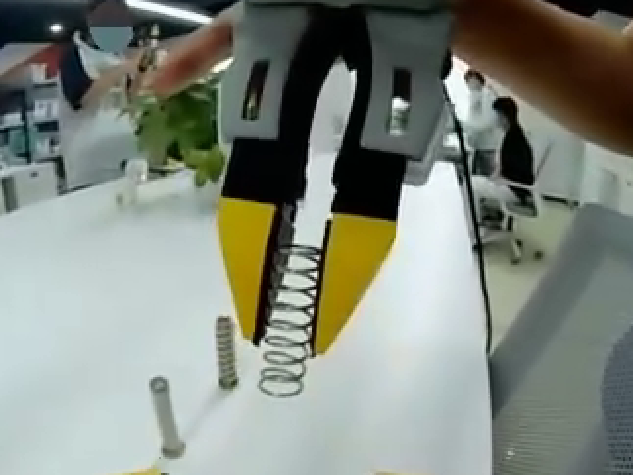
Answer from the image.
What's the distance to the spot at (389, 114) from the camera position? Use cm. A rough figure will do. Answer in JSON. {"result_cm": 13}
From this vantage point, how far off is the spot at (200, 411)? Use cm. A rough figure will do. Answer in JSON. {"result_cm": 27}
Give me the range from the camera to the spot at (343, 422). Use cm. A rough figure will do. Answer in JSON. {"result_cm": 27}
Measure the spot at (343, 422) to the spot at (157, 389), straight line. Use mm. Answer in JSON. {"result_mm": 131}
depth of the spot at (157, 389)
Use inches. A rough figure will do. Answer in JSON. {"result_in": 8}
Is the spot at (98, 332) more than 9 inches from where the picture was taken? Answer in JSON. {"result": true}
